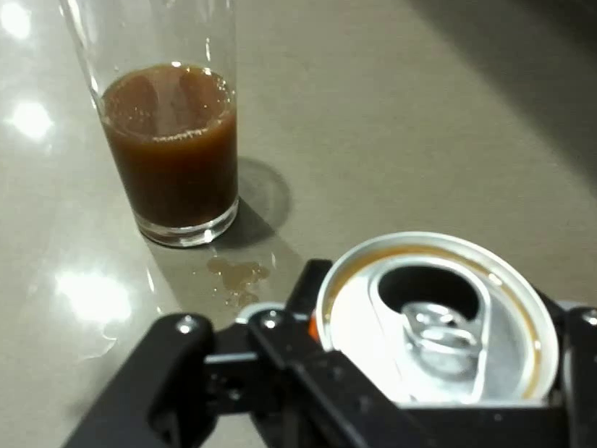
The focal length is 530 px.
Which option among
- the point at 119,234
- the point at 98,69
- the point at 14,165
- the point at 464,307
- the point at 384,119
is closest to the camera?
the point at 464,307

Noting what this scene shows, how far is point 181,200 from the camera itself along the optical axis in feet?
0.914

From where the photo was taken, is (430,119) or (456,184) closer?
(456,184)

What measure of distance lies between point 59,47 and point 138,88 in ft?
0.856

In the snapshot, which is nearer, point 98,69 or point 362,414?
point 362,414

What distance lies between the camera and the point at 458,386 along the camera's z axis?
0.427ft

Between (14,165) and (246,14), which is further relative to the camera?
(246,14)

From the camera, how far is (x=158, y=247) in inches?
12.16

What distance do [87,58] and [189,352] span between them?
0.530 feet

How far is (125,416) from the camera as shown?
3.51 inches

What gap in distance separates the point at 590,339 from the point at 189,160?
0.652 feet

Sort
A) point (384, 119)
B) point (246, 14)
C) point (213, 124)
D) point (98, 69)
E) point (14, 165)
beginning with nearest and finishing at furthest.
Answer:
point (98, 69) → point (213, 124) → point (14, 165) → point (384, 119) → point (246, 14)

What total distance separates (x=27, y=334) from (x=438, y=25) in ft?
1.371

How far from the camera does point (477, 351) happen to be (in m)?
0.135

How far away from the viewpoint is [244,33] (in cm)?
46.4

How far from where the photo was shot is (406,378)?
0.432ft

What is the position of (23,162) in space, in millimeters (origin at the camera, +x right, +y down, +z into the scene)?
(-178, -40, 349)

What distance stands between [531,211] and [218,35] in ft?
0.749

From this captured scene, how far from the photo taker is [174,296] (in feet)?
0.941

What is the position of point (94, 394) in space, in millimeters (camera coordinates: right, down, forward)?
(-96, 80, 249)

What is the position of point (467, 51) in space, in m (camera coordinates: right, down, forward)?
(0.147, -0.150, 0.463)

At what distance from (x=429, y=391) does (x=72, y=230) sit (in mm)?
250

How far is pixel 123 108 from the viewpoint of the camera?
0.234m
